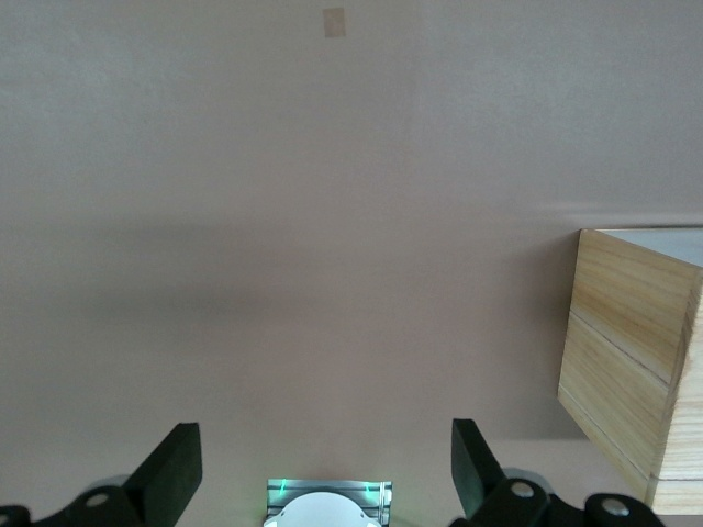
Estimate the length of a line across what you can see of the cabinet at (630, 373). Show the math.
Physical size ≈ 26.5 cm
Endpoints: (630, 243), (630, 485)
Size in the image = 485 − 243 = 242 px
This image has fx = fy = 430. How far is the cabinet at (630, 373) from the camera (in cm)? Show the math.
Distance from the camera = focal length × physical size ÷ size in the image = 430 × 26.5 ÷ 242 = 47.1 cm
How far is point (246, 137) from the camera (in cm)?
51.3
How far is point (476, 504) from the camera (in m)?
0.118
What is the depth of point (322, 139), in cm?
51.5
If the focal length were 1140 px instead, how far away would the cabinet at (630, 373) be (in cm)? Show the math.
Distance from the camera = focal length × physical size ÷ size in the image = 1140 × 26.5 ÷ 242 = 124.8 cm
